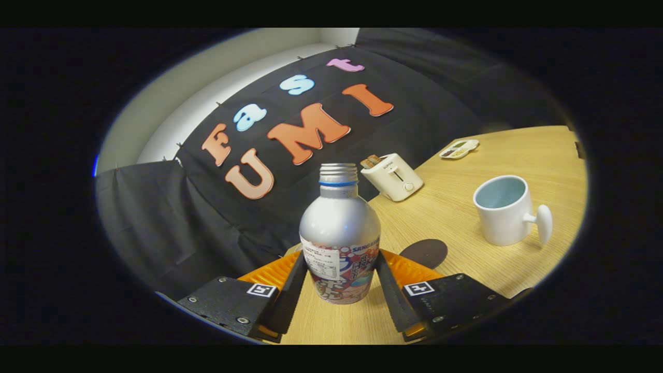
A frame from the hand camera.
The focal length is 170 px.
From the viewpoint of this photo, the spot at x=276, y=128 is 81.9 cm away.
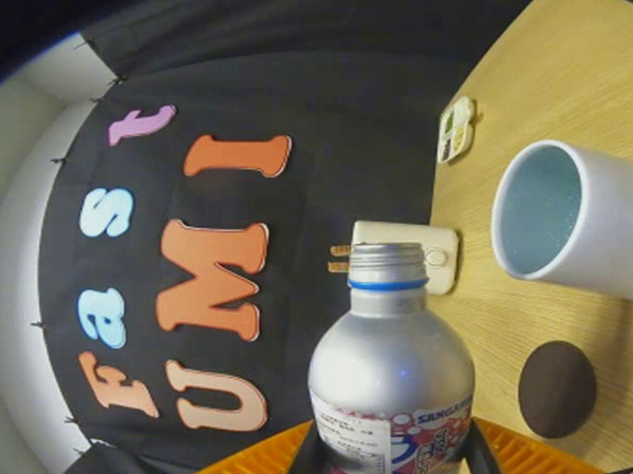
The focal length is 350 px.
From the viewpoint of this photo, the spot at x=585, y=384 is 15.9 cm away.
